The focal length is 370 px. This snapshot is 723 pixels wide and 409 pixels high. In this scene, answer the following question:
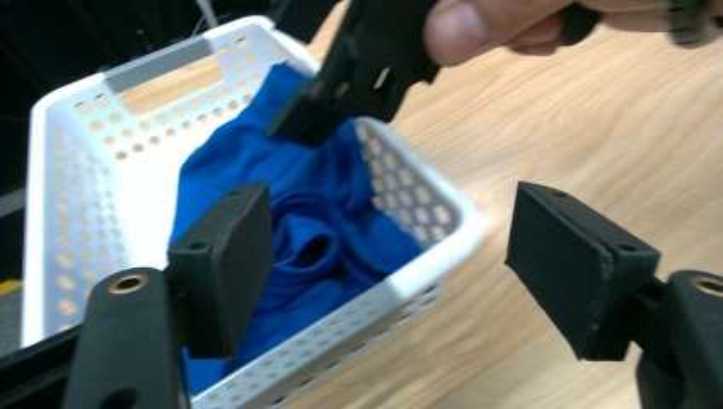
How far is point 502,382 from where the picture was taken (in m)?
0.17

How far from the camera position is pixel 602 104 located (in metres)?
0.28

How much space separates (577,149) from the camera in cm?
26.0

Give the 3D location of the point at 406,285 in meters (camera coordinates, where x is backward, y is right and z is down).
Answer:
(-0.132, 0.017, 0.029)

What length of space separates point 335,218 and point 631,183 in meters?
0.20

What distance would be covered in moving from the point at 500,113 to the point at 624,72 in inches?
4.57

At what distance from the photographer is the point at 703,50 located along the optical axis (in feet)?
1.02

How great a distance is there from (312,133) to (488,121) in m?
0.18

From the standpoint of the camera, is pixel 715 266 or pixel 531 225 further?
pixel 715 266

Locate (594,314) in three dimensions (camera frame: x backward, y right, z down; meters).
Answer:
(-0.072, 0.046, 0.022)

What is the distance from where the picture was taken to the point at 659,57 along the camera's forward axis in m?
0.31

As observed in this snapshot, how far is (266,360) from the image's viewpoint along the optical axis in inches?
4.80

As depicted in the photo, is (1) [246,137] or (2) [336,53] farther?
(1) [246,137]

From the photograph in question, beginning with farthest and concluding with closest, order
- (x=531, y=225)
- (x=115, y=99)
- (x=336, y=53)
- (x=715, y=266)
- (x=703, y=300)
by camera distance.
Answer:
(x=115, y=99) → (x=715, y=266) → (x=336, y=53) → (x=531, y=225) → (x=703, y=300)

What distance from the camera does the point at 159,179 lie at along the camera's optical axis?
0.963 ft

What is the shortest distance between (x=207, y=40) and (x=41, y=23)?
5.705ft

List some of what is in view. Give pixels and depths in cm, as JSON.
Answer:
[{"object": "cloth", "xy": [282, 222], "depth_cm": 17.5}]

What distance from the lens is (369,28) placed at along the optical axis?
0.11 metres
